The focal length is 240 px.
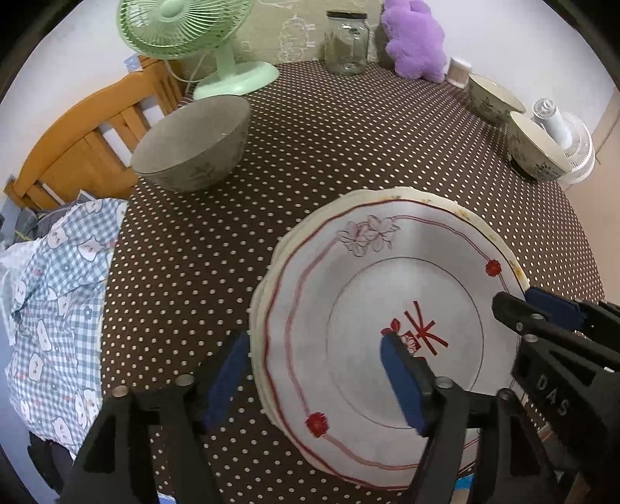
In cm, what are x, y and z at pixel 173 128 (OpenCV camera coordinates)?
(-15.0, -15.5, 19.3)

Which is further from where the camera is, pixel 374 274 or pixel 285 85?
pixel 285 85

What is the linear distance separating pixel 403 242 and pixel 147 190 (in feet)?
0.950

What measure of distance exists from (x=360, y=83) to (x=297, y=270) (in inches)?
15.17

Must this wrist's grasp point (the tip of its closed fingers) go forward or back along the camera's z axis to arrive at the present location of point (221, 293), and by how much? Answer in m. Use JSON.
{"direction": "forward", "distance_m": 0.050}

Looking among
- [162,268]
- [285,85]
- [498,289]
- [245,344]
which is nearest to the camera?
[245,344]

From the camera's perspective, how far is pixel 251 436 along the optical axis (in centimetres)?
13.7

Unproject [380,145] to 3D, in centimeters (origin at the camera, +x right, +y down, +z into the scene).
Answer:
(7.9, -14.4, 24.2)

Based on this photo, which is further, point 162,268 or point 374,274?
point 162,268

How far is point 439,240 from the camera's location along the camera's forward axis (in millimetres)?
145

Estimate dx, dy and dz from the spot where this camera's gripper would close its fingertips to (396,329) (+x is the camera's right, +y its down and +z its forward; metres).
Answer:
(0.053, 0.002, 0.008)

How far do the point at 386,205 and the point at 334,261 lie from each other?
0.052 metres

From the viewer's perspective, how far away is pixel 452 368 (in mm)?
125

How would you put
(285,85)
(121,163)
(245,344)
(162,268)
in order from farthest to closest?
1. (121,163)
2. (285,85)
3. (162,268)
4. (245,344)

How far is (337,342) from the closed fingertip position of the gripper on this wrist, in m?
0.017

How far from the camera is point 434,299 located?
144mm

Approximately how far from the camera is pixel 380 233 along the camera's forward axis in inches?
5.76

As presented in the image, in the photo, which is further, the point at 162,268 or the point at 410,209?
the point at 162,268

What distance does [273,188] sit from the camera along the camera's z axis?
22.1cm

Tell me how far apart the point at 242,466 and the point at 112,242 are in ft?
2.195

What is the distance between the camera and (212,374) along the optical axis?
0.075 m

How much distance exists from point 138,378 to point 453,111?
55.5 centimetres

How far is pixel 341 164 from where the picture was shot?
0.228 m

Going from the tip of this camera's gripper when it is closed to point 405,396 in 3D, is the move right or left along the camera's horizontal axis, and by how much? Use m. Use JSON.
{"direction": "right", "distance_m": 0.036}

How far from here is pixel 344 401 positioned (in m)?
0.115

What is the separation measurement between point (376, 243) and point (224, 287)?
0.121m

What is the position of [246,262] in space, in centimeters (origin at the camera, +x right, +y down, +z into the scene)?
(-5.3, -0.6, 18.9)
